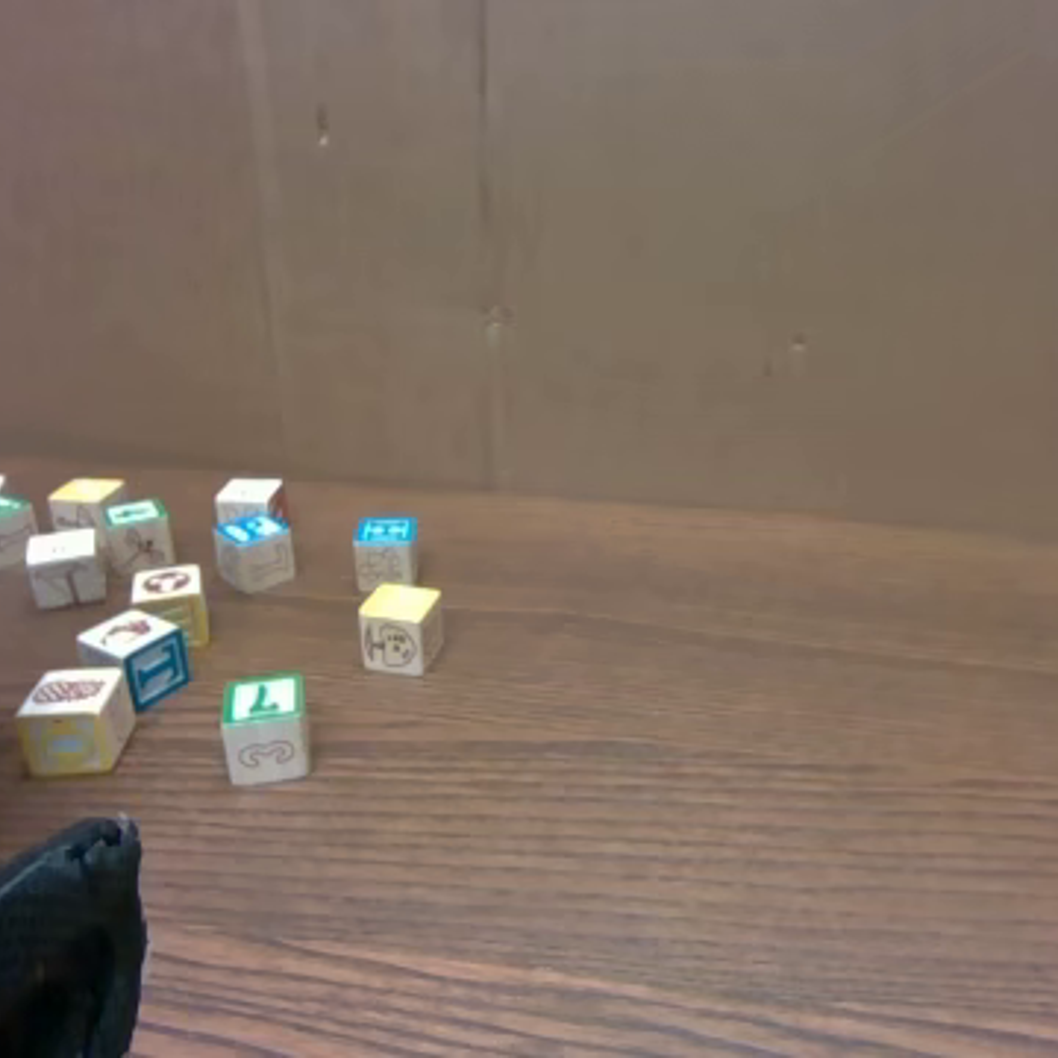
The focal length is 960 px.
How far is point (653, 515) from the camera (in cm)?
62.3
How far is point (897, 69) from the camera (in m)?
0.516
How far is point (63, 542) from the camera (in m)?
0.489
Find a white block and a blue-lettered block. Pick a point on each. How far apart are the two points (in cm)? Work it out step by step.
White block: pixel (263, 709), depth ≈ 37.0 cm
Blue-lettered block: pixel (139, 645), depth ≈ 40.8 cm
Gap across the image ≈ 7.2 cm
Depth gap = 40.8 - 37.0 = 3.8 cm
Distance = sqrt(gap across the image^2 + depth gap^2) = sqrt(7.2^2 + 3.8^2) = 8.1 cm
